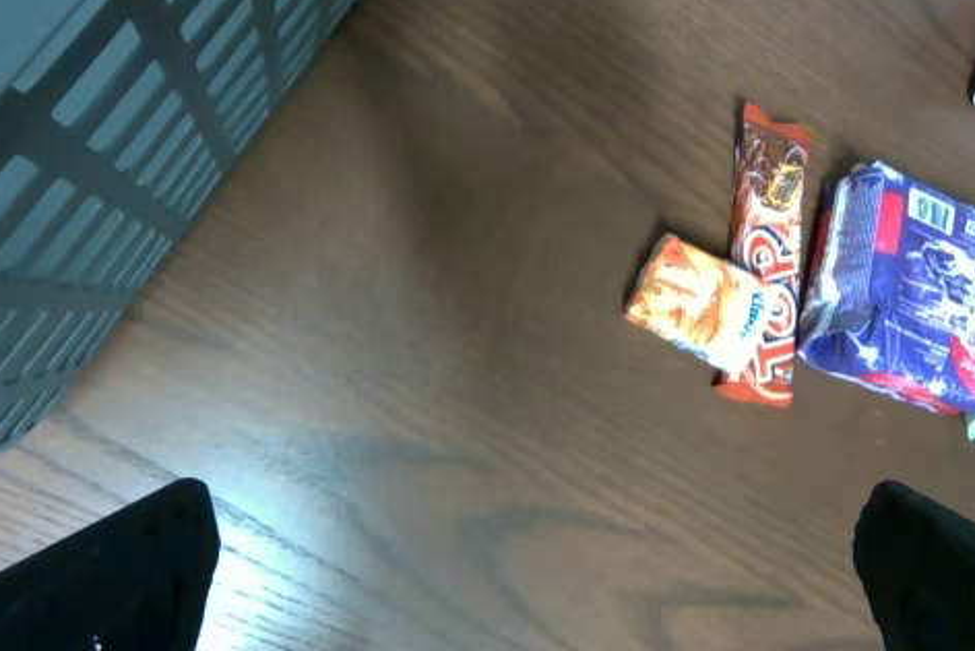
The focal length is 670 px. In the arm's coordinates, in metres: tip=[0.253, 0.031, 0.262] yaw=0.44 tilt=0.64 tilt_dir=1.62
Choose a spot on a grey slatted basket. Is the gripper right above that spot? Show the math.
Grey slatted basket: at (17, 251)
Going straight down, the gripper lands at: (388, 407)
Offset right in the image ≈ -0.110 m
Offset up in the image ≈ 0.051 m
Image right, in the arm's axes = (cos(yaw), sin(yaw)) = (cos(0.44), sin(0.44)) = (0.905, 0.426)
Image up, in the arm's axes = (-sin(yaw), cos(yaw)) = (-0.426, 0.905)
Move = offset right × image right + offset up × image up = -0.110 × (0.905, 0.426) + 0.051 × (-0.426, 0.905) = (-0.121, -0.001) m
Goal = tip + move = (0.253, 0.031) + (-0.121, -0.001) = (0.132, 0.030) m
Length of the move = √((-0.121)² + (-0.001)²) = 0.121 m
Lined up (within 0.02 m)? 0.121 ≥ 0.02, so no
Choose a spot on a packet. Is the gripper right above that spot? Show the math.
Packet: at (769, 141)
Going straight down, the gripper lands at: (388, 407)
Offset right in the image ≈ 0.217 m
Offset up in the image ≈ 0.160 m
Image right, in the arm's axes = (cos(yaw), sin(yaw)) = (cos(0.44), sin(0.44)) = (0.905, 0.426)
Image up, in the arm's axes = (-sin(yaw), cos(yaw)) = (-0.426, 0.905)
Move = offset right × image right + offset up × image up = 0.217 × (0.905, 0.426) + 0.160 × (-0.426, 0.905) = (0.128, 0.237) m
Goal = tip + move = (0.253, 0.031) + (0.128, 0.237) = (0.381, 0.268) m
Length of the move = √(0.128² + 0.237²) = 0.269 m
Lined up (within 0.02 m)? 0.269 ≥ 0.02, so no
